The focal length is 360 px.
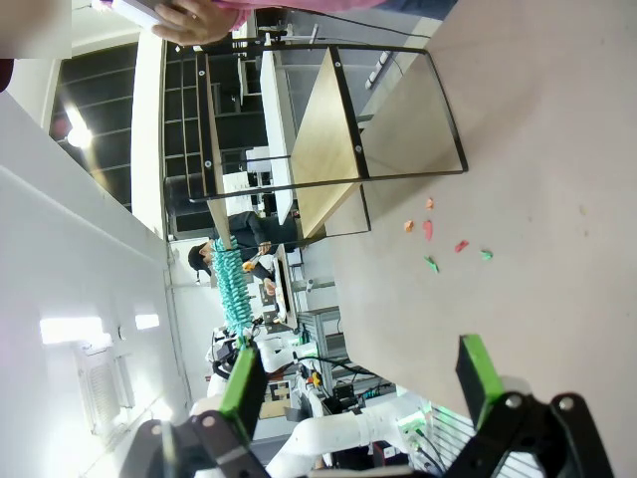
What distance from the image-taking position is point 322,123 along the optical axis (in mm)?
526

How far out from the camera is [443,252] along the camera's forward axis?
0.545m

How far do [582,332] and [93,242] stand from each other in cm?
357.6

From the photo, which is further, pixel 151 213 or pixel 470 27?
pixel 151 213

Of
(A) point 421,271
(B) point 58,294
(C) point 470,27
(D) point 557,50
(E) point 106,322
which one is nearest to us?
(D) point 557,50

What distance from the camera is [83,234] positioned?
2.805 m

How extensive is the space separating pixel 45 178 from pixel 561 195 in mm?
3040

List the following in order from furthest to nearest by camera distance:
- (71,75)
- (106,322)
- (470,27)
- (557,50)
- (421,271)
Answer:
1. (71,75)
2. (106,322)
3. (421,271)
4. (470,27)
5. (557,50)

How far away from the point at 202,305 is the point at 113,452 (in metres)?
2.953

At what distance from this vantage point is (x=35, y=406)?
64.37 inches

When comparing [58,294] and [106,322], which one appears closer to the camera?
[58,294]

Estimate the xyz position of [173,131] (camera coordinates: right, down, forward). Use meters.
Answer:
(-2.169, -1.842, 5.186)

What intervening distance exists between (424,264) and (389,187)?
0.593 ft

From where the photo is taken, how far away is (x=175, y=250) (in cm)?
520.8

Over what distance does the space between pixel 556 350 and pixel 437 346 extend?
0.277 metres

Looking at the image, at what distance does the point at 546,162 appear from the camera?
313 mm

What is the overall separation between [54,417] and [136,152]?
403.1 centimetres

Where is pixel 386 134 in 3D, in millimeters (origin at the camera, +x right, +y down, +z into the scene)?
(145, -226, 678)

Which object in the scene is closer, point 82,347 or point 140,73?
point 82,347

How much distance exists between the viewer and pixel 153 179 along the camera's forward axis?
4.872 m

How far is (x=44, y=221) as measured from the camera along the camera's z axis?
218.3 cm

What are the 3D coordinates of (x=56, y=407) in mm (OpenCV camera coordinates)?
(-1748, 1075, 1865)

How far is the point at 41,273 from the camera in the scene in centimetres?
208.2
